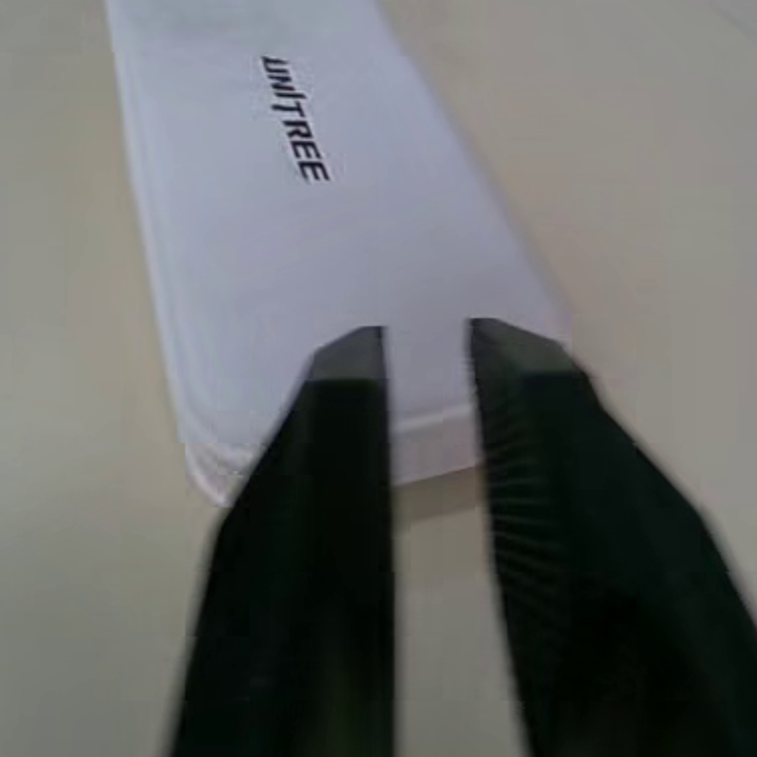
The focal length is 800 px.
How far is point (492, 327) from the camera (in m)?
0.096
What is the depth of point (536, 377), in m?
0.078
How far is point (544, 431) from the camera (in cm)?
7.1
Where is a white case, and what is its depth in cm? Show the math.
Pixel: (313, 202)
Edge pixels: (145, 242), (484, 180)
Apparent size = √((484 − 145)² + (242 − 180)²) = 345 px
True size ≈ 7.9 cm
Depth = focal length × true size / apparent size = 800 × 7.9 / 345 = 18.3 cm
